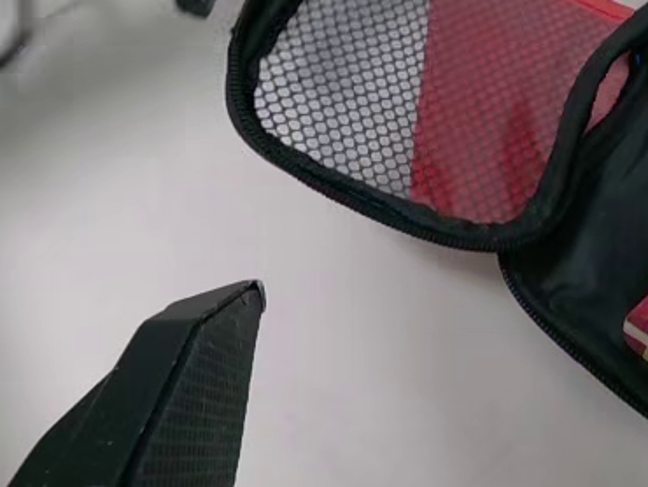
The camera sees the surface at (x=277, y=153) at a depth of 230 mm.
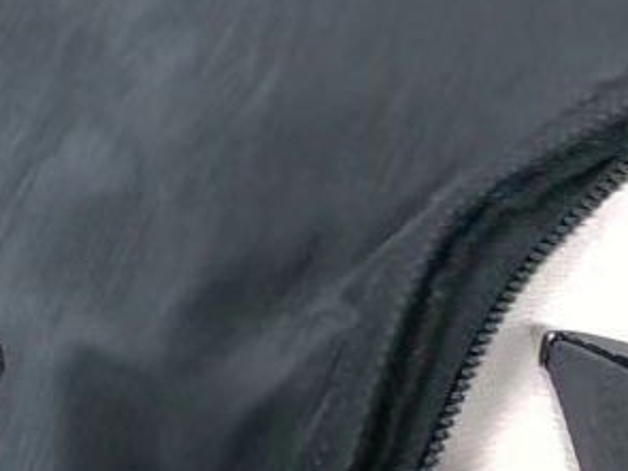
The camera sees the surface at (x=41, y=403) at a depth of 114 mm.
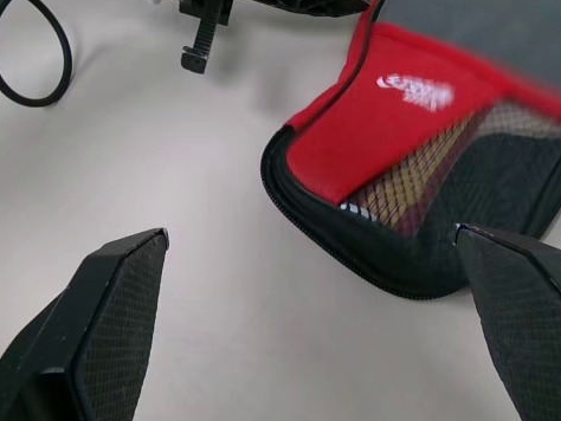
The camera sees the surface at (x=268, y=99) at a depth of 264 mm.
